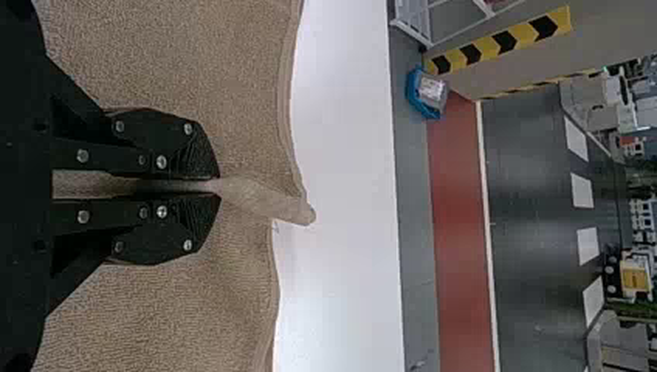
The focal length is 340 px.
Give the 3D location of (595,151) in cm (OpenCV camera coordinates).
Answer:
(617.2, -78.9, 784.2)

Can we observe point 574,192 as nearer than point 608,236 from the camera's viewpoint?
Yes

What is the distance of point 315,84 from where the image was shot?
35.1 cm

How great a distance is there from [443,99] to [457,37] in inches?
14.55

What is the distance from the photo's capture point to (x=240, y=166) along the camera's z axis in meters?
0.278

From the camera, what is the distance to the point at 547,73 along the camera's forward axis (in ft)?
7.213

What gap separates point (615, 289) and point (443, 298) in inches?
273.55

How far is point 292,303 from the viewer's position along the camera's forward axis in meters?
0.307

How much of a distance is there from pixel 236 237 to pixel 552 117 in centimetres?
587.2

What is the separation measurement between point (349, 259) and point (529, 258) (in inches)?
149.31

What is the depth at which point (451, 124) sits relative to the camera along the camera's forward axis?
2436 millimetres

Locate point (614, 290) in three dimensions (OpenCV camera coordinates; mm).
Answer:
(5677, 2144, 6740)

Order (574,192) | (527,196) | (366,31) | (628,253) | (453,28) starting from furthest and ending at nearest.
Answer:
(628,253)
(574,192)
(527,196)
(453,28)
(366,31)

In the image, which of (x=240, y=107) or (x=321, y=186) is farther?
(x=321, y=186)

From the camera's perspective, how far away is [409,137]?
78.75 inches

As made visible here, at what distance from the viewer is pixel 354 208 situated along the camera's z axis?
1.233 ft

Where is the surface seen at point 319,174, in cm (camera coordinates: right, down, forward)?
(-1.4, -1.0, 34.5)

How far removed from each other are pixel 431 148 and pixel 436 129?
0.528ft

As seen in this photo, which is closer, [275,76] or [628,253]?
[275,76]

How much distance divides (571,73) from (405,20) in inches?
47.43

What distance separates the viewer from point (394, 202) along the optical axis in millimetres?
425

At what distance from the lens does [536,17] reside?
171.5 centimetres

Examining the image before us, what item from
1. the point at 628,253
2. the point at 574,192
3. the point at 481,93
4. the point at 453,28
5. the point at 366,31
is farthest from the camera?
the point at 628,253
